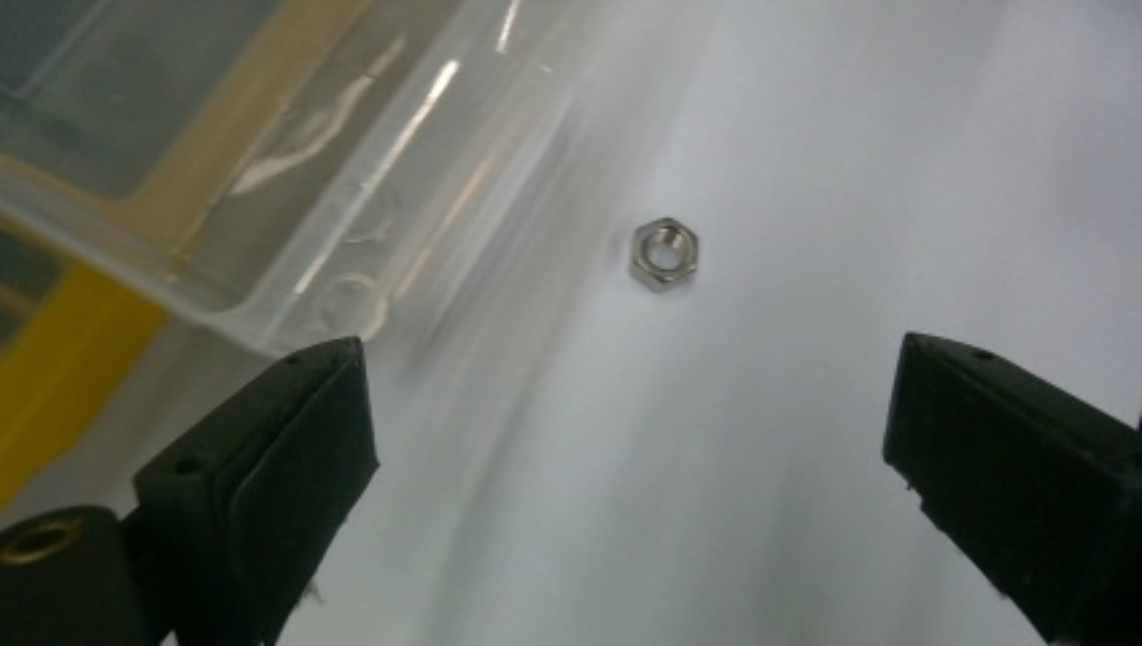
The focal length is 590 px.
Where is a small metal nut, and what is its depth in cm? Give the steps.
Pixel: (663, 246)
Edges: (663, 219), (663, 289)
Span in pixels = 289 - 219 = 70 px
Actual span ≈ 2.4 cm
Distance = focal length · actual span / span in pixels = 590 · 2.4 / 70 = 20.2 cm
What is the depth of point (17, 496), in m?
0.170
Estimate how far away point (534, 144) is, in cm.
20.7
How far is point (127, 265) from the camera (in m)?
0.165
